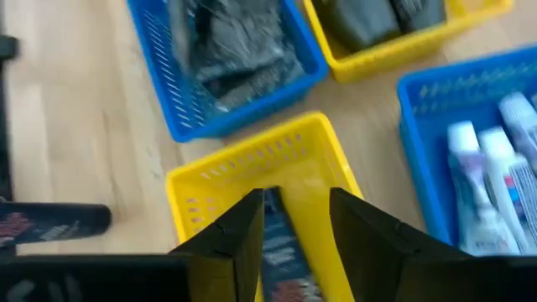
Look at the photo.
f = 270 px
If the dark bottle at (34, 222) must leave the photo by the nearest side, which way does it travel, left or right? Left
Is nudging the dark bottle at (34, 222) to the right in the camera frame the way to close the gap between it and the gripper? Yes
